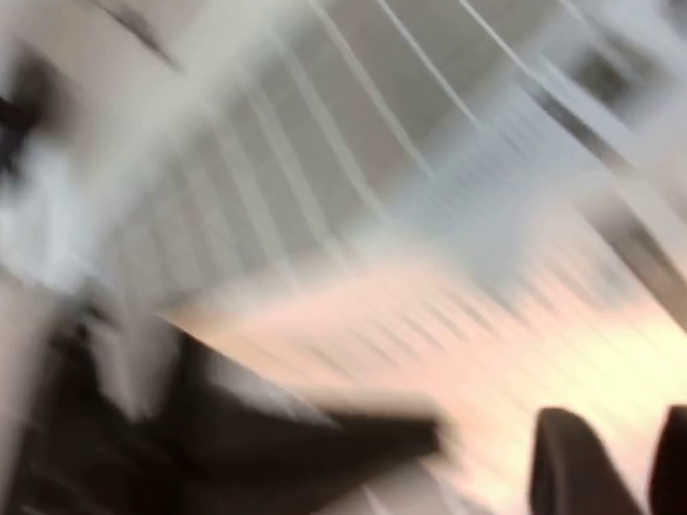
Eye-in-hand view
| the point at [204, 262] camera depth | 546 mm |
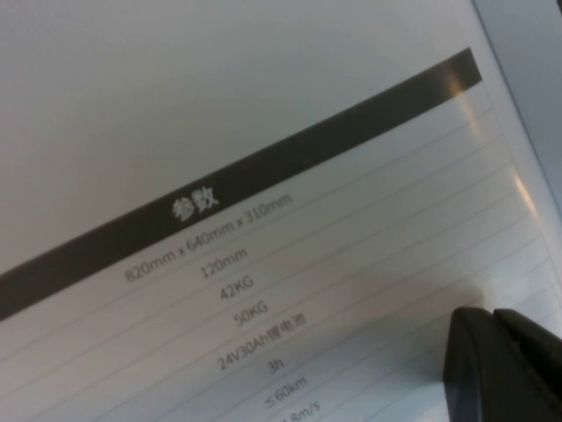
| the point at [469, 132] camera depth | 146 mm |
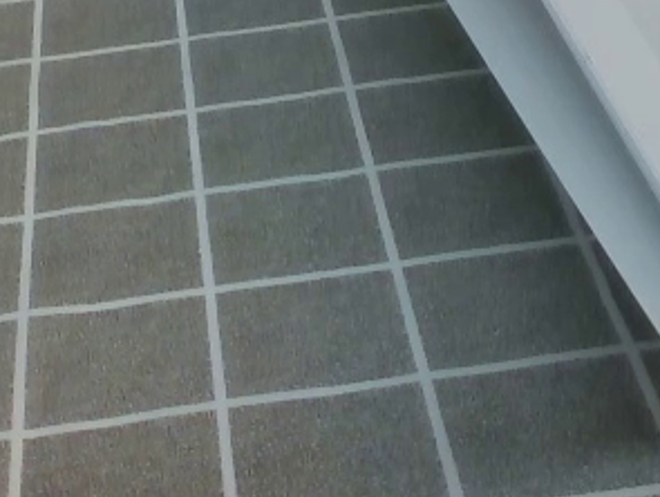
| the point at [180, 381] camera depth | 316 mm |
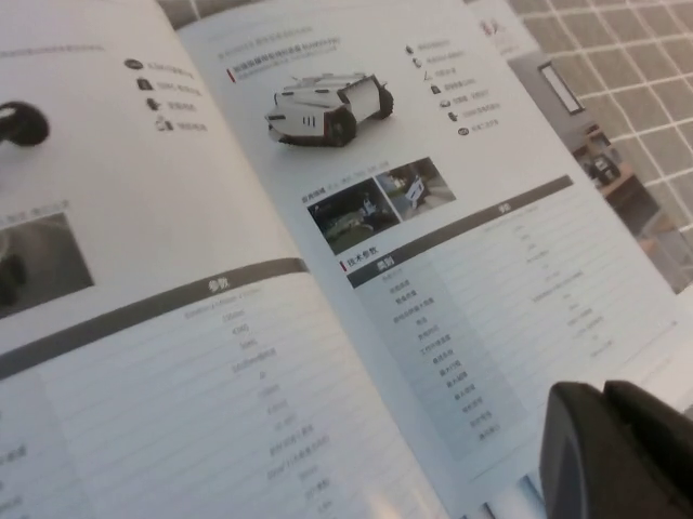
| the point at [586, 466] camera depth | 85 mm |
